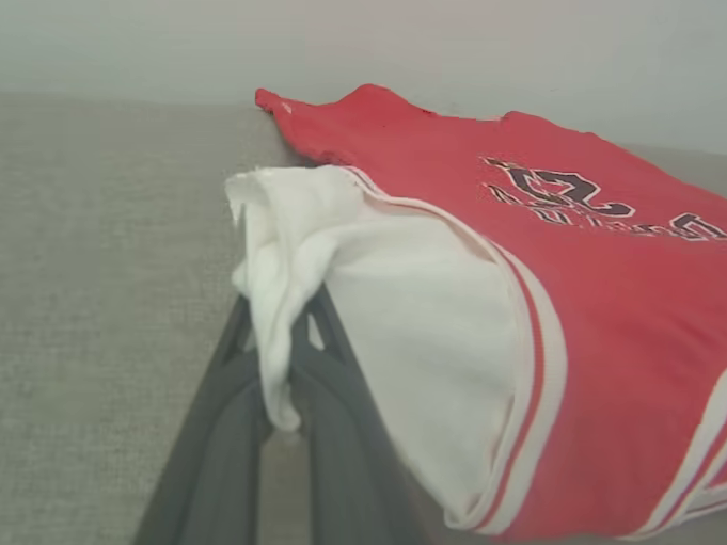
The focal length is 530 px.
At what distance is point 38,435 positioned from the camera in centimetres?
19.4

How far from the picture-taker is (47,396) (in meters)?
0.20

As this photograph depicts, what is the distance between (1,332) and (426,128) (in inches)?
13.14

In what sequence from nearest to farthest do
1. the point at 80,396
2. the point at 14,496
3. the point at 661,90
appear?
1. the point at 14,496
2. the point at 80,396
3. the point at 661,90

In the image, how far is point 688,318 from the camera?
0.835 ft

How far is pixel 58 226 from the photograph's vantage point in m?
0.27

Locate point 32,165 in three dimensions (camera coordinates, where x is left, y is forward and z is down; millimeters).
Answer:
(207, 303, -67)

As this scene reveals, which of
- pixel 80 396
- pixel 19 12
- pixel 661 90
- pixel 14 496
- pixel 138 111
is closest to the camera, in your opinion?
pixel 14 496

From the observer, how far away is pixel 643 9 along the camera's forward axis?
599mm

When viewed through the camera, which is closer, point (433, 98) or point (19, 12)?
point (19, 12)

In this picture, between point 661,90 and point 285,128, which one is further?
point 661,90

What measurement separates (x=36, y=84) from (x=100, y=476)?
19.15 inches

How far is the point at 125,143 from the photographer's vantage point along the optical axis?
1.120 feet

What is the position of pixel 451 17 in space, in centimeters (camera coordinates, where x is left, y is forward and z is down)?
(-9.4, 55.7, -27.4)

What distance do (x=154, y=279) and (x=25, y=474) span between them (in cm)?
10.6

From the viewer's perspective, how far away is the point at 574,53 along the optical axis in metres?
0.62

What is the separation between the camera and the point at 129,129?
35.5cm

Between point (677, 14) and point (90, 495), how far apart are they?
0.73 metres

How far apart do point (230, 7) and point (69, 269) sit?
0.36m

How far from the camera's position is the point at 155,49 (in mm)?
511

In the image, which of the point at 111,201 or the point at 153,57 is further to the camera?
the point at 153,57

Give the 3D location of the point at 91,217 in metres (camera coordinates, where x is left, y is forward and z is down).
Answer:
(0.154, 0.280, -0.031)

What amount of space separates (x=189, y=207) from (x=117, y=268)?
64mm
